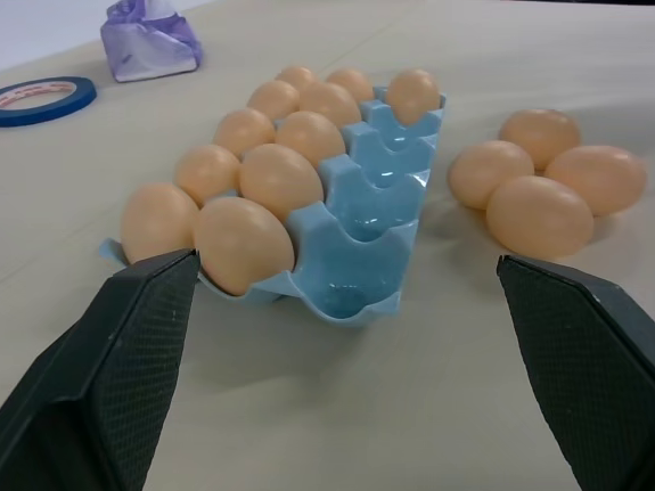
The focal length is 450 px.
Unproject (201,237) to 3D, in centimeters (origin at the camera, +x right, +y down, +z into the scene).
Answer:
(-5.2, -0.3, 18.4)

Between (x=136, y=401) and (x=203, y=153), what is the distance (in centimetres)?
17.7

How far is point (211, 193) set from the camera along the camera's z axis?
0.711 feet

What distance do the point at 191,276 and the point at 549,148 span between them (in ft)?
0.775

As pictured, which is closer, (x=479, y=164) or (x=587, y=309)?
(x=587, y=309)

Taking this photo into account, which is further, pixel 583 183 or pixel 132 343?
pixel 583 183

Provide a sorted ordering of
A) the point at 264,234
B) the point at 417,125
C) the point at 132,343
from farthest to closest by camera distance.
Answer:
the point at 417,125
the point at 264,234
the point at 132,343

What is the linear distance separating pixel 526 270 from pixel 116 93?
0.476 meters

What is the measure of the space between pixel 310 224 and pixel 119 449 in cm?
14.2

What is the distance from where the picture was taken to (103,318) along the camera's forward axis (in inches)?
2.62

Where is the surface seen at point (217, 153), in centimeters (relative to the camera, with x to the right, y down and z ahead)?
(-5.6, -4.7, 22.5)

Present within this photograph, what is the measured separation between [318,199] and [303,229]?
0.025 m

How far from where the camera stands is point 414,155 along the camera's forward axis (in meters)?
0.261

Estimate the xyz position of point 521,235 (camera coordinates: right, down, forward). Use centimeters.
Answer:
(9.4, -0.5, 21.9)

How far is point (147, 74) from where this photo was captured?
0.481m

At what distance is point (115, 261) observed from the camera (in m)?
0.205

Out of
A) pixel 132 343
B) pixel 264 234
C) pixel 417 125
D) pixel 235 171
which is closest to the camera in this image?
pixel 132 343

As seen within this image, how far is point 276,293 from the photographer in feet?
0.560

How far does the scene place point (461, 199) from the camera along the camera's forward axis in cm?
25.7

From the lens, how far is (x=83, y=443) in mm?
58

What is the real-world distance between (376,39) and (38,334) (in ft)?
1.720

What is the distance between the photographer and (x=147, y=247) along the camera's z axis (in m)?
0.197

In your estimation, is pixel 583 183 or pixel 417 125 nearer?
pixel 583 183
